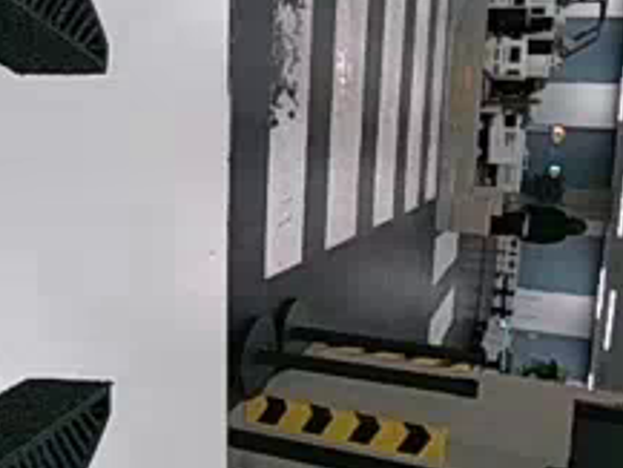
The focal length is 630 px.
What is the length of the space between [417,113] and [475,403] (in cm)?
302.2

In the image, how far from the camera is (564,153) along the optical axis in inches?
478.52

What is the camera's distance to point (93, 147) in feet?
1.42

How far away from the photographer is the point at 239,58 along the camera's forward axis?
218.8cm

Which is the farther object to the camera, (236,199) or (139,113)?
(236,199)

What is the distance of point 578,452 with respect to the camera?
1442 millimetres

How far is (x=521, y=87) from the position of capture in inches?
378.01

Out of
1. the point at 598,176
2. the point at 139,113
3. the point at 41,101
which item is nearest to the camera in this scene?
the point at 41,101

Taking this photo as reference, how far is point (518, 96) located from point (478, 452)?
8.41 meters

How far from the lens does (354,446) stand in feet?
7.66

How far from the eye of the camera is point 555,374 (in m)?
10.38

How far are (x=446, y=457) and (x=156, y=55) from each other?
2102mm

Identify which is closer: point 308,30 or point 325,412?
point 325,412

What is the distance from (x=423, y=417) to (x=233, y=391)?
73.7 centimetres

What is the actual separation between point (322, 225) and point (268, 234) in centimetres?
63.1

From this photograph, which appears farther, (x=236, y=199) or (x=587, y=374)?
(x=587, y=374)

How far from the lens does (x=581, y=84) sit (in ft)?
39.15

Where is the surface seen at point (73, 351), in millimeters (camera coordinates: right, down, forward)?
(-162, 80, 431)

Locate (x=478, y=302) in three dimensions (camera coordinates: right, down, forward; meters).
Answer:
(3.300, 1.364, 12.256)

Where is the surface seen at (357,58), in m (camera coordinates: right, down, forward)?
(0.256, -0.969, 3.425)

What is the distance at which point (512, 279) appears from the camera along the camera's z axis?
1270.8cm

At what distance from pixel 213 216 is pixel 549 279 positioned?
12.84 m

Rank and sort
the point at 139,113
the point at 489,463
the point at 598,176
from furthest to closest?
the point at 598,176, the point at 489,463, the point at 139,113
